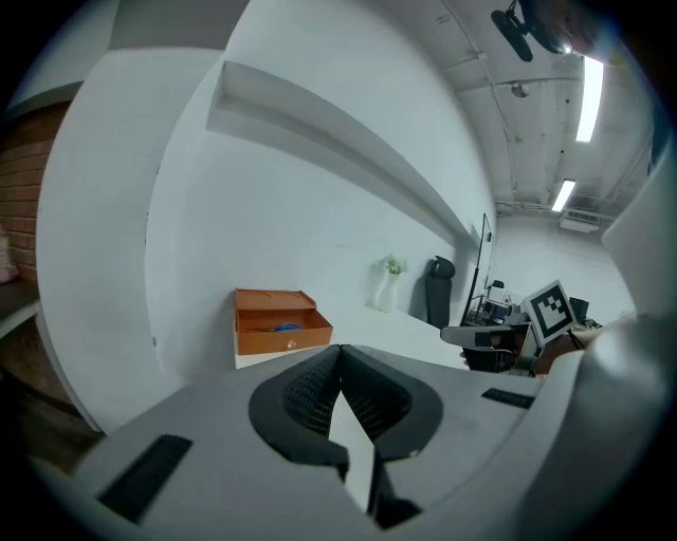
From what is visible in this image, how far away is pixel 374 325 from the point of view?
0.710 m

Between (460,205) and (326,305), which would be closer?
(326,305)

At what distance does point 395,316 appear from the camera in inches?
34.84

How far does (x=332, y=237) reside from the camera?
741 mm

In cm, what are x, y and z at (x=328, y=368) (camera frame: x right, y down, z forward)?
(-0.7, 6.2, 9.2)

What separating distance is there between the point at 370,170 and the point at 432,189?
45.6 centimetres

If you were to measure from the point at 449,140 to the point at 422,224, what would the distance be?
2.773 ft

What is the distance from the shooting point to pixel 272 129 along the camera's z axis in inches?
18.73

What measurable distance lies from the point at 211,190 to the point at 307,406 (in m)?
0.644

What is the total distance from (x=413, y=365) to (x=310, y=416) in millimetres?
65

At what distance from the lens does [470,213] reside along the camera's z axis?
152.1 centimetres

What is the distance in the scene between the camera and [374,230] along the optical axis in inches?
35.15

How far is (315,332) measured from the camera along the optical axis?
1.445 feet

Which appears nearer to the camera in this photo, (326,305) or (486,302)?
(326,305)

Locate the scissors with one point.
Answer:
(285, 328)

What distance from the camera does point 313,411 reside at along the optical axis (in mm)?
74

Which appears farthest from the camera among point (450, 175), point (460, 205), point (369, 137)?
point (460, 205)

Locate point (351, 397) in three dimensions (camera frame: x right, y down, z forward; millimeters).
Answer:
(8, 86, 91)
